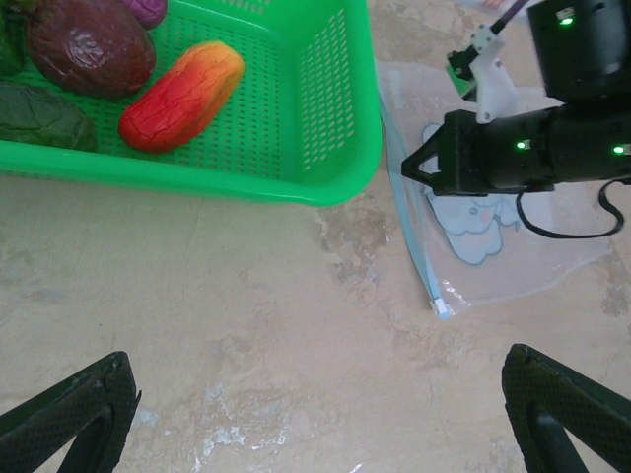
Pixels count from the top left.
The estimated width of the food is 50 mm.
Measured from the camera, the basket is 321 mm away.
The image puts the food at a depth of 290 mm.
